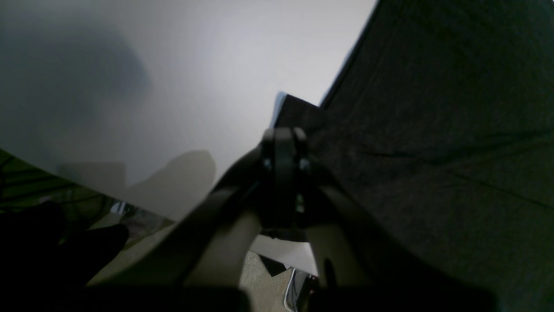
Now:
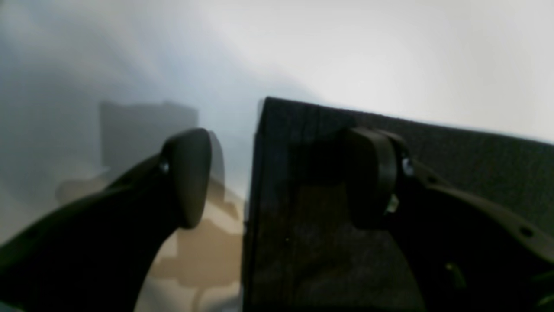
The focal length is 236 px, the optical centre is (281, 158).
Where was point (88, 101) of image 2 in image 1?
out of view
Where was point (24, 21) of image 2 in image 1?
out of view
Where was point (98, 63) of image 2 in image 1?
out of view
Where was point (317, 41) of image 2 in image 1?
out of view
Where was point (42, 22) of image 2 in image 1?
out of view
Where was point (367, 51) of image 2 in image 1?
out of view
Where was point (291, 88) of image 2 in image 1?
out of view
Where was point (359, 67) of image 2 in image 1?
out of view
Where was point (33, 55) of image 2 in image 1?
out of view
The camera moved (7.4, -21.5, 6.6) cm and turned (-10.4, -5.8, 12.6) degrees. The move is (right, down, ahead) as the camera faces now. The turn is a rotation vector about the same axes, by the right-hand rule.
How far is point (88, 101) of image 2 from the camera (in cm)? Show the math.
Same point in image 1: out of view, so can't triangulate
Estimated depth: about 11.3 cm
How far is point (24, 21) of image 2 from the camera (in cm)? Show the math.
Same point in image 1: out of view, so can't triangulate
Estimated depth: about 10.7 cm
